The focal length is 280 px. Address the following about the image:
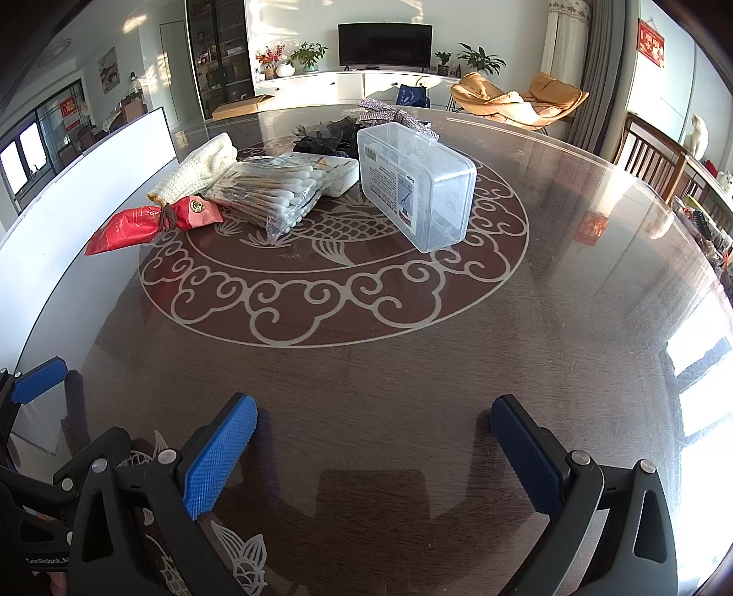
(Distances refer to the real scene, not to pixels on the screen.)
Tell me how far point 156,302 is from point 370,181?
0.174m

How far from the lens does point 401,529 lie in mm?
89

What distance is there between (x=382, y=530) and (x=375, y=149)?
20.5 centimetres

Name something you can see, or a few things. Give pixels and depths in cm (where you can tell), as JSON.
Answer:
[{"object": "dark round table", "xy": [412, 367], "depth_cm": 13.1}, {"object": "clear plastic box", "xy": [412, 184]}]

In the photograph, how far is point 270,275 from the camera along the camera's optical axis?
0.163 metres

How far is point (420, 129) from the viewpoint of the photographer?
0.230m

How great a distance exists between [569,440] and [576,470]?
2.52 inches

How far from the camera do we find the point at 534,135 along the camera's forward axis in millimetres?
399

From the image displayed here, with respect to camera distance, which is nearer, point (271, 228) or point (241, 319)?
point (241, 319)

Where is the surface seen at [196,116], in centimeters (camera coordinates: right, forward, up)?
(-234.1, 248.6, 264.4)

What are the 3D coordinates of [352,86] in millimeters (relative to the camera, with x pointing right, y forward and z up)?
(-200, 2020, 2164)

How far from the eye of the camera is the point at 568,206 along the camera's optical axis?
0.237 m

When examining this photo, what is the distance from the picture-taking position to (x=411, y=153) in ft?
0.468

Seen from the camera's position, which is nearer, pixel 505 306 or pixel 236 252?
pixel 505 306

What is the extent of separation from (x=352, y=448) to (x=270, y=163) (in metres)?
0.218

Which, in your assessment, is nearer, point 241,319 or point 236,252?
point 241,319

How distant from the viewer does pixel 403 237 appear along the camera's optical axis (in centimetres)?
18.4

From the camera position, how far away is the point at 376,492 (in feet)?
0.323
